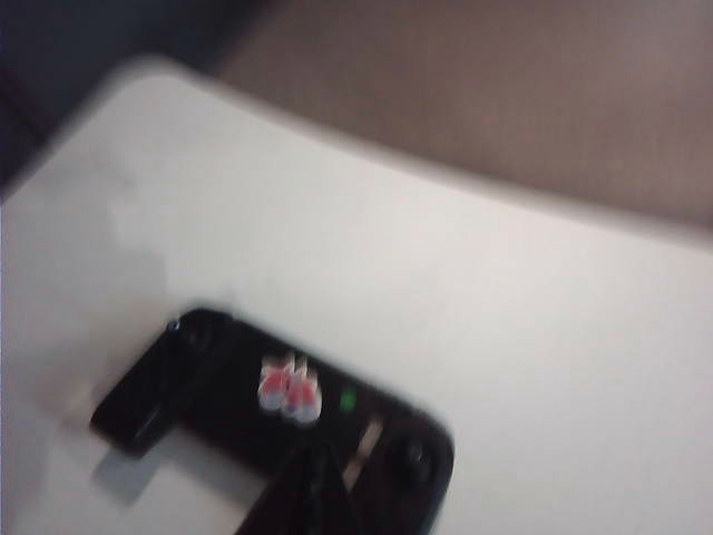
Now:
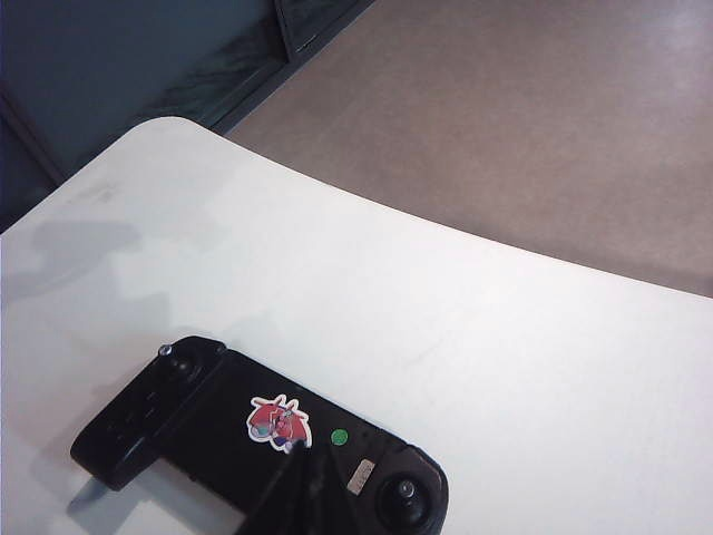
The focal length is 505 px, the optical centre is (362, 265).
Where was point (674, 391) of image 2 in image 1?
[676, 345]
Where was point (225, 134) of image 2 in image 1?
[214, 70]
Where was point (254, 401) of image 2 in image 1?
[264, 371]
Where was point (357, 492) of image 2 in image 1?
[367, 454]
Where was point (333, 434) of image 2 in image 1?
[342, 400]
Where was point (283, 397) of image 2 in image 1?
[292, 365]
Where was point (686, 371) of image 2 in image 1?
[689, 324]
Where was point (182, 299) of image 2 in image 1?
[184, 265]
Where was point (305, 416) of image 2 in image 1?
[314, 382]
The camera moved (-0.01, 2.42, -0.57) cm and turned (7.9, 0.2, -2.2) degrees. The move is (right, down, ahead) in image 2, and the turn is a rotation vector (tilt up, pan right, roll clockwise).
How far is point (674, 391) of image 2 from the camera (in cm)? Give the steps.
Same point in image 1: (676, 345)
Lens distortion: small
With the camera's turn undone = (676, 345) rotated by (-7.9, -0.2, 2.2) degrees = (679, 431)
Parallax in y = 431 - 391 = 40 px
Pixels from centre = 431 - 265 = 166 px
Depth = (focal length · move down - pixels from centre · move ahead) / parallax = (505 · 2.42 - 166 · (-0.57)) / 40 = (1222.1 - (-94.62)) / 40 = 1316.72 / 40 = 32.9 cm
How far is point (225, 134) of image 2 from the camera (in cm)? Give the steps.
Same point in image 1: (214, 70)
Lens distortion: small
With the camera's turn undone = (214, 70) rotated by (-7.9, -0.2, 2.2) degrees = (224, 141)
Parallax in y = 141 - 134 = 7 px, too small to triangulate
Depth ≈ 176.9 cm
